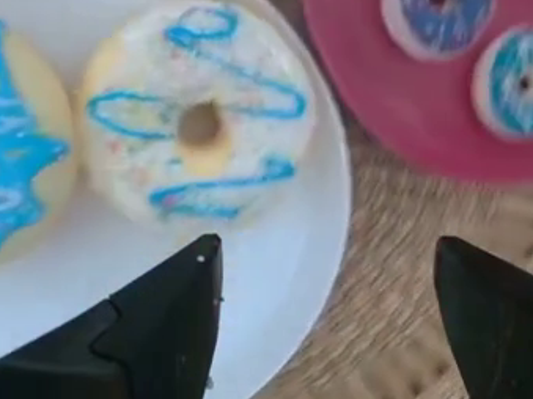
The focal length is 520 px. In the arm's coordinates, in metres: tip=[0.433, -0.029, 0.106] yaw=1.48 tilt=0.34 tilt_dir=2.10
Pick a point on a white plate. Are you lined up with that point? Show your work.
White plate: pixel (312, 214)
Spot straight below the gripper: (259, 201)
Offset right in the picture ≈ 0.025 m
Offset up in the picture ≈ -0.011 m
Picture right, in the arm's axes = (cos(yaw), sin(yaw)) = (cos(1.48), sin(1.48)) = (0.091, 0.996)
Picture up, in the arm's axes = (-sin(yaw), cos(yaw)) = (-0.996, 0.091)
Move = offset right × picture right + offset up × picture up = 0.025 × (0.091, 0.996) + (-0.011) × (-0.996, 0.091) = (0.013, 0.024) m
Goal = tip + move = (0.433, -0.029) + (0.013, 0.024) = (0.446, -0.005) m
Length of the move = √(0.013² + 0.024²) = 0.027 m
Lined up (within 0.02 m)? 0.027 ≥ 0.02, so no
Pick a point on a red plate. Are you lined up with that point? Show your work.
Red plate: pixel (415, 120)
Spot straight below the gripper: (259, 201)
Offset right in the picture ≈ 0.073 m
Offset up in the picture ≈ 0.027 m
Picture right, in the arm's axes = (cos(yaw), sin(yaw)) = (cos(1.48), sin(1.48)) = (0.091, 0.996)
Picture up, in the arm's axes = (-sin(yaw), cos(yaw)) = (-0.996, 0.091)
Move = offset right × picture right + offset up × picture up = 0.073 × (0.091, 0.996) + 0.027 × (-0.996, 0.091) = (-0.020, 0.075) m
Goal = tip + move = (0.433, -0.029) + (-0.020, 0.075) = (0.413, 0.046) m
Length of the move = √((-0.020)² + 0.075²) = 0.078 m
Lined up (within 0.02 m)? 0.078 ≥ 0.02, so no
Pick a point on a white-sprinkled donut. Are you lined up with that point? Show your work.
White-sprinkled donut: pixel (197, 112)
Spot straight below the gripper: (259, 201)
Offset right in the picture ≈ -0.021 m
Offset up in the picture ≈ 0.031 m
Picture right, in the arm's axes = (cos(yaw), sin(yaw)) = (cos(1.48), sin(1.48)) = (0.091, 0.996)
Picture up, in the arm's axes = (-sin(yaw), cos(yaw)) = (-0.996, 0.091)
Move = offset right × picture right + offset up × picture up = -0.021 × (0.091, 0.996) + 0.031 × (-0.996, 0.091) = (-0.033, -0.018) m
Goal = tip + move = (0.433, -0.029) + (-0.033, -0.018) = (0.400, -0.047) m
Length of the move = √((-0.033)² + (-0.018)²) = 0.038 m
Lined up (within 0.02 m)? 0.038 ≥ 0.02, so no
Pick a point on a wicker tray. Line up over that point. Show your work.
Wicker tray: pixel (398, 332)
Spot straight below the gripper: (259, 201)
Offset right in the picture ≈ 0.078 m
Offset up in the picture ≈ -0.077 m
Picture right, in the arm's axes = (cos(yaw), sin(yaw)) = (cos(1.48), sin(1.48)) = (0.091, 0.996)
Picture up, in the arm's axes = (-sin(yaw), cos(yaw)) = (-0.996, 0.091)
Move = offset right × picture right + offset up × picture up = 0.078 × (0.091, 0.996) + (-0.077) × (-0.996, 0.091) = (0.084, 0.071) m
Goal = tip + move = (0.433, -0.029) + (0.084, 0.071) = (0.517, 0.042) m
Length of the move = √(0.084² + 0.071²) = 0.110 m
Lined up to begin with (within 0.02 m)? 0.110 ≥ 0.02, so no
